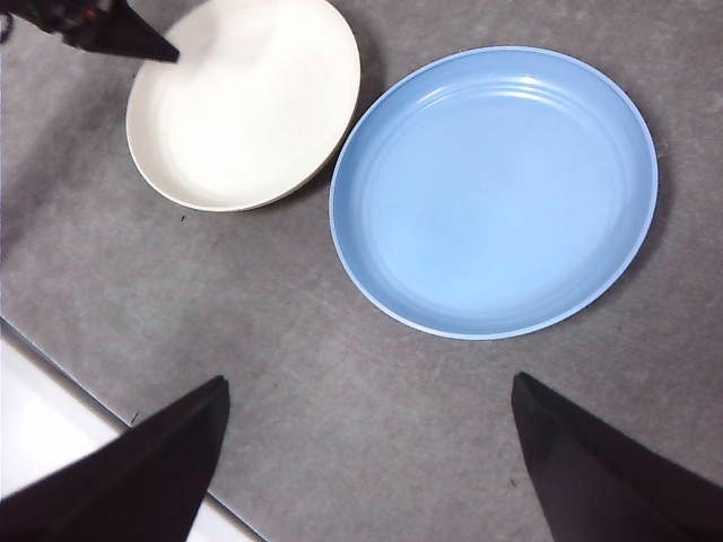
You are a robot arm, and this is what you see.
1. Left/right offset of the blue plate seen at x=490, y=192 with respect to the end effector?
3.1 inches right
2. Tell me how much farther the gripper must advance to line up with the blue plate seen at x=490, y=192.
about 9.0 inches
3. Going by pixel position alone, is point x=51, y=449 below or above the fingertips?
below
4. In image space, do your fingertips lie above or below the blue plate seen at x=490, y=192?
below
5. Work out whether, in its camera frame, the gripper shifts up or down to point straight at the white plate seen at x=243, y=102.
up
